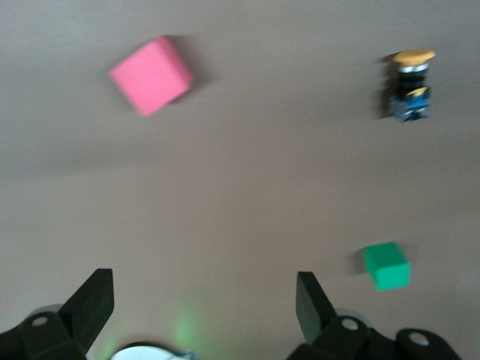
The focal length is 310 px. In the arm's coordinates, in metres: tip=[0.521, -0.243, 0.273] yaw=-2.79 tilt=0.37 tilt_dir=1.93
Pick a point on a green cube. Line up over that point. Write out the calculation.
Green cube: at (387, 266)
Going straight down, the gripper lands at: (215, 124)
Offset right in the picture ≈ 0.258 m
Offset up in the picture ≈ -0.218 m
Picture right, in the arm's axes = (cos(yaw), sin(yaw)) = (cos(-2.79), sin(-2.79)) = (-0.939, -0.344)
Picture up, in the arm's axes = (-sin(yaw), cos(yaw)) = (0.344, -0.939)
Move = offset right × picture right + offset up × picture up = 0.258 × (-0.939, -0.344) + (-0.218) × (0.344, -0.939) = (-0.317, 0.116) m
Goal = tip + move = (0.521, -0.243) + (-0.317, 0.116) = (0.204, -0.127) m
Distance to move = √((-0.317)² + 0.116²) = 0.338 m
Lined up to begin with (within 0.02 m)? 0.338 ≥ 0.02, so no
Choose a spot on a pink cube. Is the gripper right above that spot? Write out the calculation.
Pink cube: at (153, 77)
Going straight down, the gripper lands at: (215, 124)
Offset right in the picture ≈ -0.063 m
Offset up in the picture ≈ 0.072 m
Picture right, in the arm's axes = (cos(yaw), sin(yaw)) = (cos(-2.79), sin(-2.79)) = (-0.939, -0.344)
Picture up, in the arm's axes = (-sin(yaw), cos(yaw)) = (0.344, -0.939)
Move = offset right × picture right + offset up × picture up = -0.063 × (-0.939, -0.344) + 0.072 × (0.344, -0.939) = (0.084, -0.046) m
Goal = tip + move = (0.521, -0.243) + (0.084, -0.046) = (0.605, -0.289) m
Distance to move = √(0.084² + (-0.046)²) = 0.096 m
Lined up (within 0.02 m)? 0.096 ≥ 0.02, so no
